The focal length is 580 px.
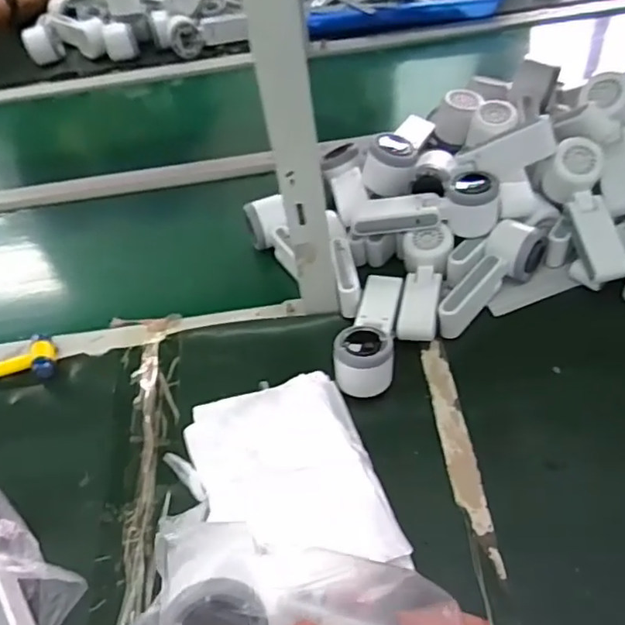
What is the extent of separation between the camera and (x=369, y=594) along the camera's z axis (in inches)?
12.75

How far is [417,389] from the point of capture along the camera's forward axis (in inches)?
23.65

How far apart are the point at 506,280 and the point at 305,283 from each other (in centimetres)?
23.8

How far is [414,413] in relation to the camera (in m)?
0.578

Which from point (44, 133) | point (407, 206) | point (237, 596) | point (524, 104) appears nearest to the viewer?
point (237, 596)

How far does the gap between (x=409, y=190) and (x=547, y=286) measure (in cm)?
20.1

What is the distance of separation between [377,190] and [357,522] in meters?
0.445

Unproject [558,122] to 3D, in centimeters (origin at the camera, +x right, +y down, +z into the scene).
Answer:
(29.2, -20.9, 73.2)

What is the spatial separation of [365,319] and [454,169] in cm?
22.0

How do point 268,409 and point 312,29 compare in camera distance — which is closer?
point 268,409

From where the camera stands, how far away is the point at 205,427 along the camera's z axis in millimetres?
545

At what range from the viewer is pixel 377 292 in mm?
668

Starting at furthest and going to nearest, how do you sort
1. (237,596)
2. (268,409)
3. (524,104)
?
(524,104) → (268,409) → (237,596)

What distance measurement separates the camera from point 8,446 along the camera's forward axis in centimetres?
64.8

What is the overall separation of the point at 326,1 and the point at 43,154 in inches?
35.65

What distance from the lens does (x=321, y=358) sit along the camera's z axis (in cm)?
63.9

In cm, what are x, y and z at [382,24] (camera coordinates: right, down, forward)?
(13.5, -49.4, 119.1)

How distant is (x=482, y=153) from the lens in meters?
0.699

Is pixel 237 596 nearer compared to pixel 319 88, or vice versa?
pixel 237 596

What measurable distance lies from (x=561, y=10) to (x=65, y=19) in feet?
3.114

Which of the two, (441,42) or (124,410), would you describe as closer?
(124,410)

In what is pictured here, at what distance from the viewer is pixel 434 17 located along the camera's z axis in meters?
1.187

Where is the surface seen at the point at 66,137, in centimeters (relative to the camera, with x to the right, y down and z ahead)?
(-64.6, -42.8, 172.4)
